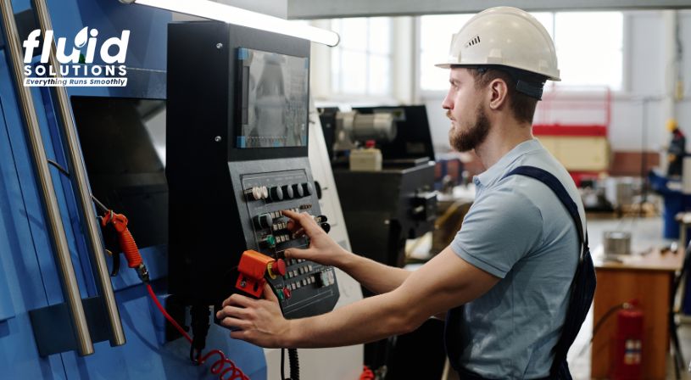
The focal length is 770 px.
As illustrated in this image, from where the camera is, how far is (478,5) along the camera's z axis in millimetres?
2441

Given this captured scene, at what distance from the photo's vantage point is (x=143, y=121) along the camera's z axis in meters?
2.16

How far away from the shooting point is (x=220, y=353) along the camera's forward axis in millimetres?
1863

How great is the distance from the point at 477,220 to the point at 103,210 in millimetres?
800

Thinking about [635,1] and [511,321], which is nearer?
[511,321]

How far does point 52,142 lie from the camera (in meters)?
1.53

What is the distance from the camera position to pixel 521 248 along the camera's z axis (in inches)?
60.5

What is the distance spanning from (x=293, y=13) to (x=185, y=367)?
138 cm

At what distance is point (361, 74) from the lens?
1311cm

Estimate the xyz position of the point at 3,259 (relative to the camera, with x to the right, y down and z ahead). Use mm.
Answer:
(-604, 124, 1366)

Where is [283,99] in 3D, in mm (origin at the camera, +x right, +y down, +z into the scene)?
(-145, -212, 1812)

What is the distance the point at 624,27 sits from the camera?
1473cm

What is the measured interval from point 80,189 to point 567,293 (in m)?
1.02

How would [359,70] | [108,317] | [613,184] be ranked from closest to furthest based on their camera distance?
[108,317] → [613,184] → [359,70]

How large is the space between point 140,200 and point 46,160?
0.72 m

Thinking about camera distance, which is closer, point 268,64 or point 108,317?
point 108,317

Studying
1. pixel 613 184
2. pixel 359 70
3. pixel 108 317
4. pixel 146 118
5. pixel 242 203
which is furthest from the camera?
pixel 359 70

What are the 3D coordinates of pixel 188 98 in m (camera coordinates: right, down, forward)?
(-0.34, -0.20, 1.65)

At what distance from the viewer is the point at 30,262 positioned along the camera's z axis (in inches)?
55.7

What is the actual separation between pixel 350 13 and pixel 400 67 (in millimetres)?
12517

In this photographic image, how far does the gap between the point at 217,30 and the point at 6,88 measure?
43 cm

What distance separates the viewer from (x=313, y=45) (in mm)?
9773

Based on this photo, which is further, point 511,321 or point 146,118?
point 146,118
